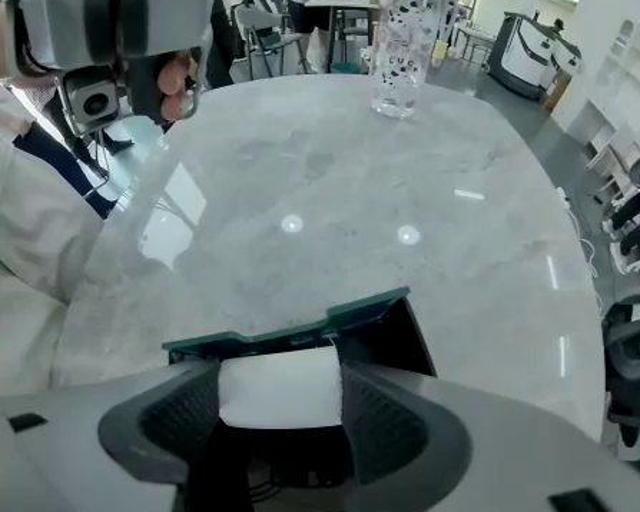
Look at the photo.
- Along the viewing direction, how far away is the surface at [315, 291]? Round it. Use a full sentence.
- The estimated depth of the surface at [315, 291] from the camera is 7 inches.
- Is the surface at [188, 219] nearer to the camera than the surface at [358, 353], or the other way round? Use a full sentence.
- Weighing the surface at [358, 353] against the surface at [188, 219] for camera distance, the nearer is the surface at [358, 353].
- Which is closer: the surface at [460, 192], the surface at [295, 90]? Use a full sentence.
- Looking at the surface at [460, 192] and the surface at [295, 90], the camera sits closer to the surface at [460, 192].
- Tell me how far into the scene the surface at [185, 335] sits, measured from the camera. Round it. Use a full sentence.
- The camera sees the surface at [185, 335] at a depth of 6 inches.
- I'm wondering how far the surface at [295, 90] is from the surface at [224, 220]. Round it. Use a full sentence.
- Taking depth into account, the surface at [224, 220] and the surface at [295, 90] are 12 inches apart.
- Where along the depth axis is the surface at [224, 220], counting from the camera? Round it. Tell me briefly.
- The depth at the surface at [224, 220] is 8 inches.
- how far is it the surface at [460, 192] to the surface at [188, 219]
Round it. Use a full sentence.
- The estimated distance from the surface at [188, 219] to the surface at [460, 192] is 13 inches.
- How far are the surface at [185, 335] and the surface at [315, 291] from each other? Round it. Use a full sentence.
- The direct distance between the surface at [185, 335] and the surface at [315, 291] works out to 5 inches.
